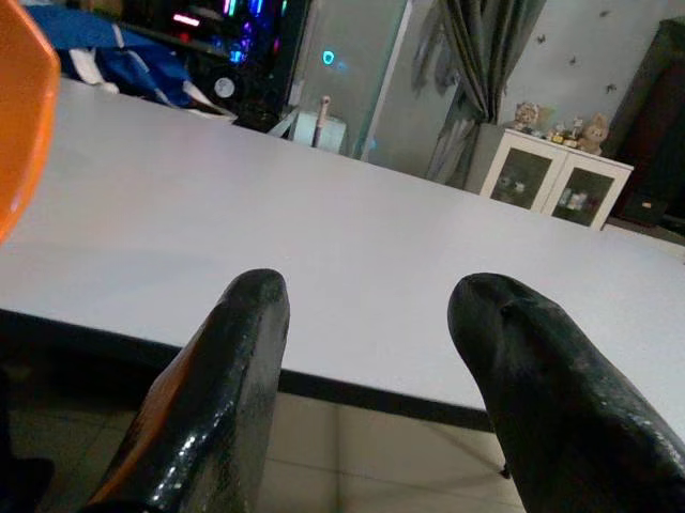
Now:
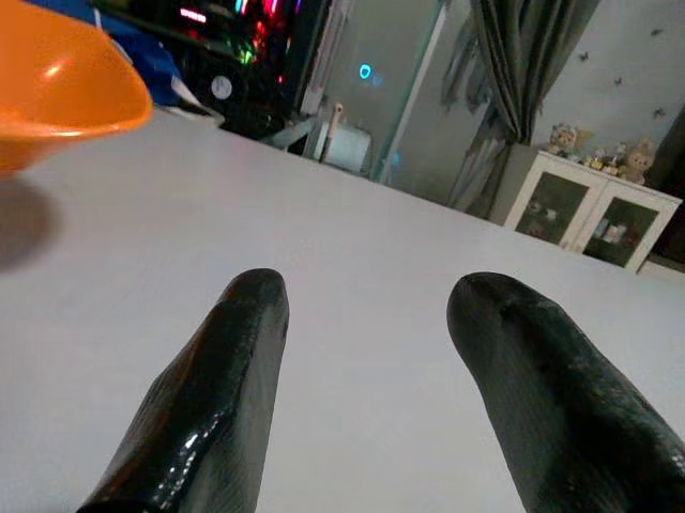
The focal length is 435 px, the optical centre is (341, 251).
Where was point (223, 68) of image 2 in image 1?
[224, 70]
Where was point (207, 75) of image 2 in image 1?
[211, 77]
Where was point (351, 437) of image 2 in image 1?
[419, 297]
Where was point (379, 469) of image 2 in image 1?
[438, 308]
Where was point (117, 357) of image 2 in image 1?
[286, 262]
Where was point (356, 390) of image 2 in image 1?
[414, 280]
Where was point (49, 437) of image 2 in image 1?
hidden
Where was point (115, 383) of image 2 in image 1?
[293, 272]
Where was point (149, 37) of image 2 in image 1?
[161, 47]
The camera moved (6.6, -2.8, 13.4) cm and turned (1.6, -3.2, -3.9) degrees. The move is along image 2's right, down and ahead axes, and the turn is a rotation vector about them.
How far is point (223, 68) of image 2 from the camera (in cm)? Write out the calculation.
Same point in image 1: (224, 70)
Lens distortion: small
Corrected for the turn = (224, 70) rotated by (-1.6, 3.2, 3.9) degrees = (263, 80)
Shift in x = 263 - 223 = 40 px
Pixels from centre = 263 - 341 = -78 px
Depth = (focal length · move right - pixels from centre · move ahead) / shift = (435 · 6.6 - (-78) · 13.4) / 40 = (2871 - (-1045.2)) / 40 = 3916.2 / 40 = 97.9 cm
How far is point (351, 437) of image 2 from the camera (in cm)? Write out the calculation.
Same point in image 1: (419, 297)
Lens distortion: small
Corrected for the turn = (419, 297) rotated by (-1.6, 3.2, 3.9) degrees = (441, 316)
Shift in y = 316 - 437 = -121 px
Pixels from centre = 316 - 251 = 65 px
Depth = (focal length · move down - pixels from centre · move ahead) / shift = (435 · (-2.8) - 65 · 13.4) / (-121) = (-1218 - 871) / (-121) = -2089 / (-121) = 17.3 cm
